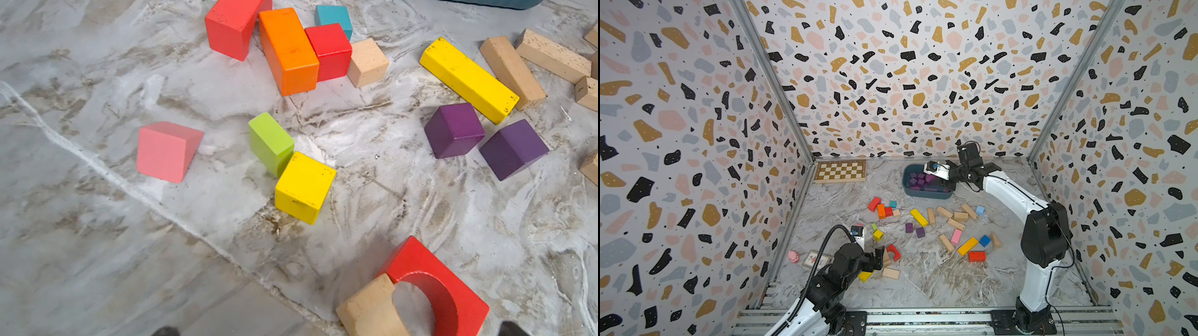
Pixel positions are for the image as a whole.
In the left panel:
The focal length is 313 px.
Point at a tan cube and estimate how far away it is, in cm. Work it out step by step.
Location: (367, 62)
Endpoints: (349, 68), (384, 55)
Apparent size = √((384 - 349)² + (68 - 55)²) = 37 px
Actual size ≈ 3.2 cm
Distance from the camera = focal length · actual size / apparent size = 313 · 3.2 / 37 = 27.1 cm
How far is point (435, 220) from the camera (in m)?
0.226
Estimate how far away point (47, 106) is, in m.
0.208
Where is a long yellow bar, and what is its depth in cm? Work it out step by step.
Location: (468, 79)
Endpoints: (428, 47), (510, 112)
Apparent size = √((510 - 428)² + (112 - 47)²) = 105 px
Actual size ≈ 8.9 cm
Distance from the camera = focal length · actual size / apparent size = 313 · 8.9 / 105 = 26.5 cm
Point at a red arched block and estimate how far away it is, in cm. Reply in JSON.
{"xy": [236, 14], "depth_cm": 23.7}
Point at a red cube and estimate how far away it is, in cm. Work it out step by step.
Location: (329, 50)
Endpoints: (316, 54), (351, 45)
Apparent size = √((351 - 316)² + (54 - 45)²) = 36 px
Actual size ≈ 2.9 cm
Distance from the camera = focal length · actual size / apparent size = 313 · 2.9 / 36 = 25.2 cm
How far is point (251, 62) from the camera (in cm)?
25.7
